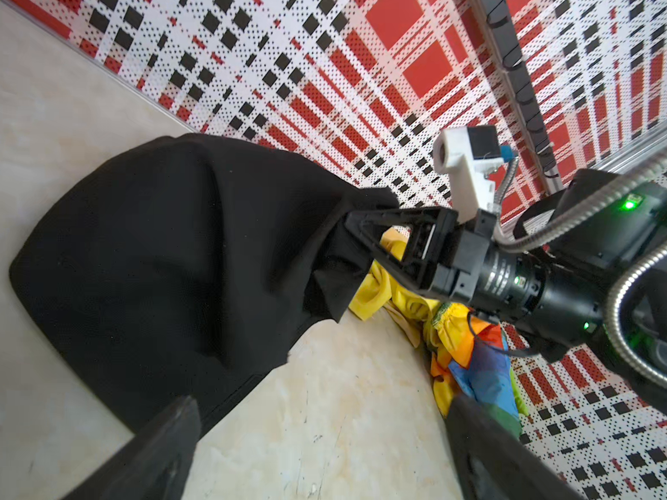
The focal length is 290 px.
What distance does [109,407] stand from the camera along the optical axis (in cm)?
19.8

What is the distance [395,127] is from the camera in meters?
0.608

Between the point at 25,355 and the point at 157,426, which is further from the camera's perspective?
the point at 25,355

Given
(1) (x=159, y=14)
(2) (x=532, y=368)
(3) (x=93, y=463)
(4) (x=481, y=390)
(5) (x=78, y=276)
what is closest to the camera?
(3) (x=93, y=463)

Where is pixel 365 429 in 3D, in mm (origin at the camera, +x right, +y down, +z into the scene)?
(42, 227, 392)

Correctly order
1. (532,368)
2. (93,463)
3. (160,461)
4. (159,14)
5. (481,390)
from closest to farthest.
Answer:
(160,461) → (93,463) → (159,14) → (481,390) → (532,368)

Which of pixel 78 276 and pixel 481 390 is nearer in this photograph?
pixel 78 276

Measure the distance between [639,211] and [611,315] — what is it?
0.223 ft

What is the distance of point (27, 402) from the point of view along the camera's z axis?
0.560 ft

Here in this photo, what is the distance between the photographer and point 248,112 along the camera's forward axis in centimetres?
52.7

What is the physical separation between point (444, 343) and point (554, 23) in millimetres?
563

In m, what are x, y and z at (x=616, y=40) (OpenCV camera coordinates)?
(0.523, -0.365, 0.558)

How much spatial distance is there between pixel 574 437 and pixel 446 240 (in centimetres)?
73.5

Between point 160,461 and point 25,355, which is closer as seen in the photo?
point 160,461

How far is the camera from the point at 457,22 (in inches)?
19.14

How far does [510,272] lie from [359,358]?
309 mm

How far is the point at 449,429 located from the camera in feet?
0.320

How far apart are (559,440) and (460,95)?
29.19 inches

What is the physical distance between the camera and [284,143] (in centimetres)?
58.5

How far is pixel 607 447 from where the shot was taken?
0.623m

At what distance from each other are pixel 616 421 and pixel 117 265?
0.922 m

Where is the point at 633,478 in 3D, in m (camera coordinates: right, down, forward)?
(0.586, 0.419, 0.589)

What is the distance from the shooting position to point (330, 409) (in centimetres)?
36.4
